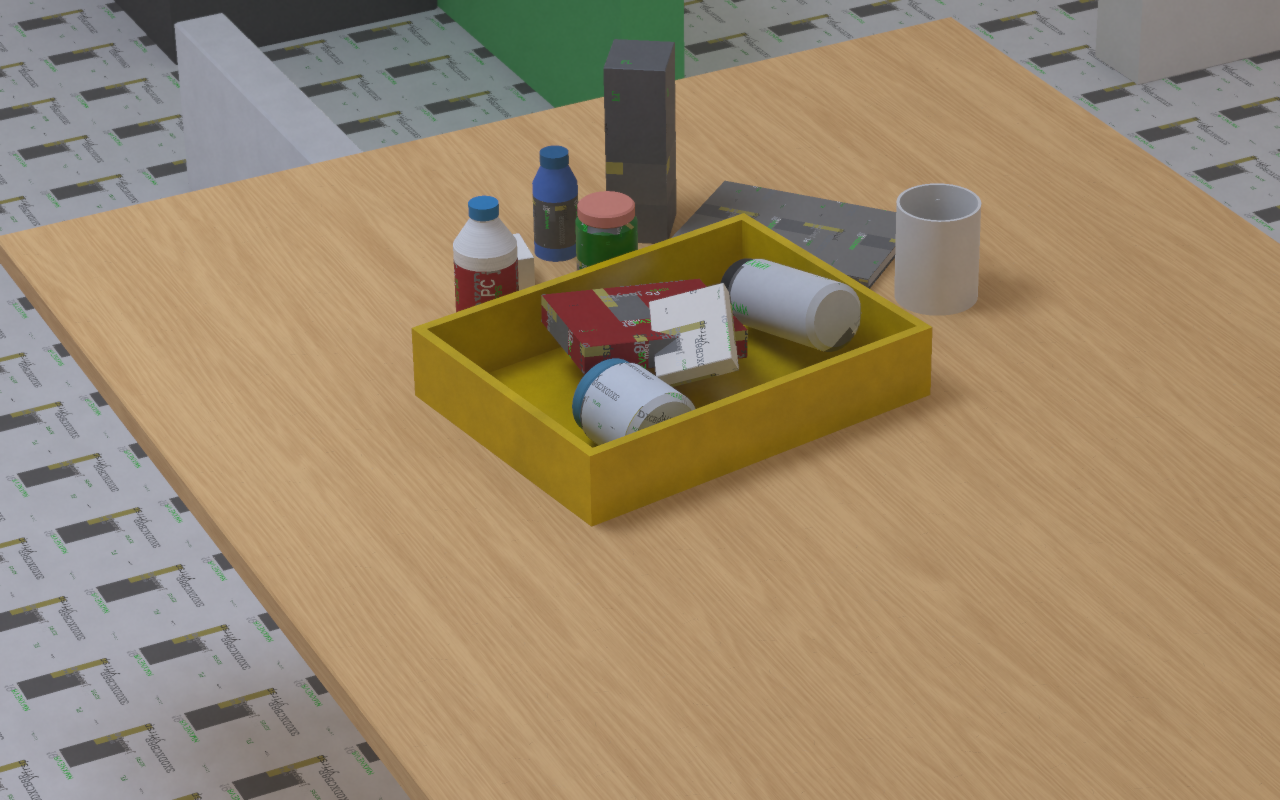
Question: From the camera, how far is the jar at (623, 401) in meters?
Answer: 3.3 metres

Question: If you measured straight from the box at (642, 132) to the jar at (623, 401) with a ruler, what would you get in meters?
Answer: 0.5 metres

Question: Give me the range from the camera to the box at (642, 132). Report lengths in meters.
Answer: 3.7 metres

Question: How much distance separates the camera from the spot at pixel (1209, 179) in meters?
Answer: 5.4 metres

Question: Give the 3D distance separating the spot at pixel (561, 444) and the spot at pixel (885, 359). Report lengths in meters.
Answer: 0.3 metres

Question: I want to know how far the spot at pixel (885, 359) is from the camera. Report lengths in meters.
Answer: 3.4 metres

Question: The spot at pixel (600, 467) is how far from the camera in meters?
Answer: 3.3 metres

